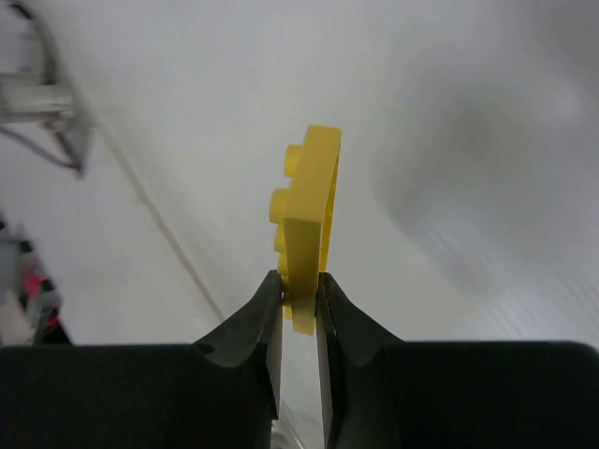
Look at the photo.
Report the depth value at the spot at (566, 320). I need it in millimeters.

218 mm

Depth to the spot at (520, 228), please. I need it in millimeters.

218 mm

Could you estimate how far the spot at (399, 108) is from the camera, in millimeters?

241 mm

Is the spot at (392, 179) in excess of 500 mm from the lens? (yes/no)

No

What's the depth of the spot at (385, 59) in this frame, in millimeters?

237 mm

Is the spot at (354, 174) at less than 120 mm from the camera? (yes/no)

No

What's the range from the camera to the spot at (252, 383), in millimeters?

64 mm

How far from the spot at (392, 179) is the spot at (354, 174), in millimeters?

31 mm

